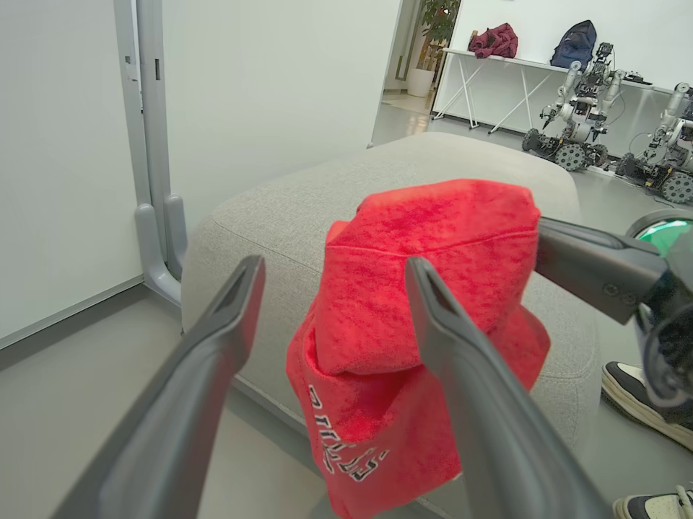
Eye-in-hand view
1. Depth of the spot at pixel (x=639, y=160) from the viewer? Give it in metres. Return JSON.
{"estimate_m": 2.661}
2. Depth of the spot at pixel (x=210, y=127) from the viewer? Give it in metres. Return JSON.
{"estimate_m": 0.741}
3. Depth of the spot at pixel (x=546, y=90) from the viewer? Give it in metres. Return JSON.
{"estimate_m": 3.398}
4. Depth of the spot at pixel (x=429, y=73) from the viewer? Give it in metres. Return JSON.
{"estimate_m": 4.504}
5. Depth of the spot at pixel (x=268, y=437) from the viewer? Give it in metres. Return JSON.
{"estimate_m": 0.573}
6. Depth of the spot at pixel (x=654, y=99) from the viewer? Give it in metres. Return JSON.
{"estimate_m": 2.782}
